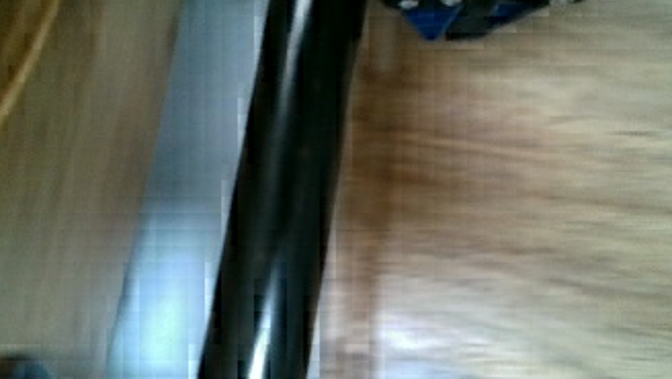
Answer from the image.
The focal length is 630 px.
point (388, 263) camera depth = 0.194 m
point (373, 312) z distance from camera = 0.191 m
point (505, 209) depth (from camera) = 0.198 m
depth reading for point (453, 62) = 0.207 m
